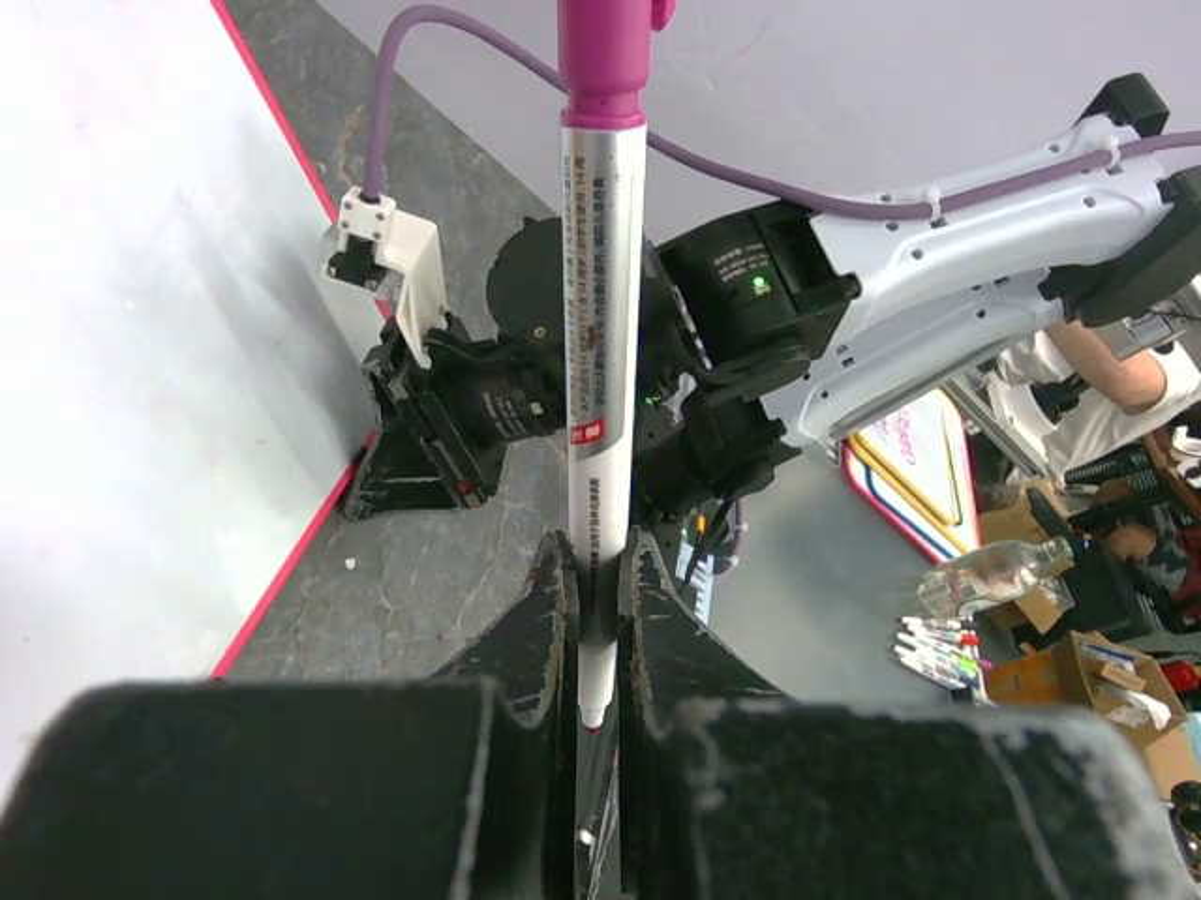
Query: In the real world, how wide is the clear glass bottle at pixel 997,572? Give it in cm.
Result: 6.1
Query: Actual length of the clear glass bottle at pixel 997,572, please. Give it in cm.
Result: 16.7
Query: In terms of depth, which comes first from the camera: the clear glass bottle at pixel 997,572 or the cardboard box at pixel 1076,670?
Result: clear glass bottle
